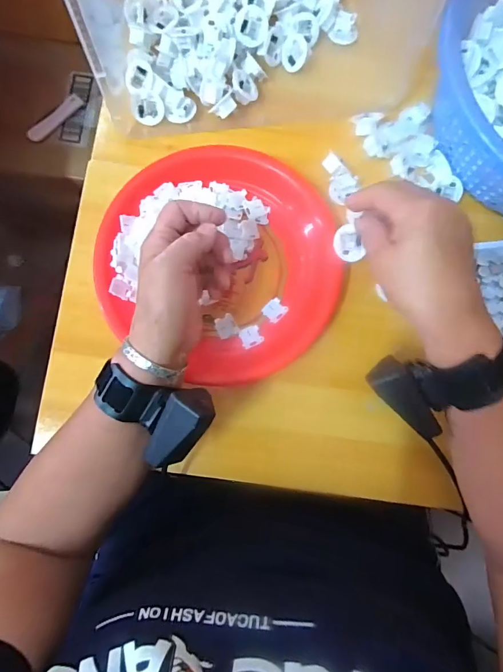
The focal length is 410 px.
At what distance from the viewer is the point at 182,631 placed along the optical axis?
23.1cm

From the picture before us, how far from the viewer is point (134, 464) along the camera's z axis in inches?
13.04

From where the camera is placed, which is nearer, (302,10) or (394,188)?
(394,188)

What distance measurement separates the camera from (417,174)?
1.373 feet

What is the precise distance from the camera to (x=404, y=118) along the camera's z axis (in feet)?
1.408

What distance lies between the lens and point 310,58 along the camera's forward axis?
44.2 cm

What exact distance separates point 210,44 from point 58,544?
1.547 feet

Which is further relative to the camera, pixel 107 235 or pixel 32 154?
pixel 32 154

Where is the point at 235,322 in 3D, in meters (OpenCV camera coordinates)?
(-0.016, -0.013, 0.400)

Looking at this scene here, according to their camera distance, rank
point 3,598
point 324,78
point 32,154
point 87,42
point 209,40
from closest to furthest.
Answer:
point 3,598, point 87,42, point 209,40, point 324,78, point 32,154

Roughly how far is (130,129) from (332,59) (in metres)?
0.235

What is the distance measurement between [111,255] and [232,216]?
12.3 centimetres

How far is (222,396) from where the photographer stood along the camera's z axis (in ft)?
1.270

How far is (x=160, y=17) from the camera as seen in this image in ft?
1.371

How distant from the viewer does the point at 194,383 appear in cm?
38.3

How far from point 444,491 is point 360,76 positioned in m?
0.438

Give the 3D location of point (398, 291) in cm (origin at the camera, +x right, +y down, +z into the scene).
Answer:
(10.9, -3.3, 30.1)

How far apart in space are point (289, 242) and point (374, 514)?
275 mm

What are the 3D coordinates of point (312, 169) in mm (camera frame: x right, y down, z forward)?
(68, -184, 449)

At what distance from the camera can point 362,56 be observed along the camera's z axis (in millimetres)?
447

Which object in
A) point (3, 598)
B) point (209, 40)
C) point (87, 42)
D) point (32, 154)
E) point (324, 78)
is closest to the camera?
point (3, 598)

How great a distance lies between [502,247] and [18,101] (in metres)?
0.888
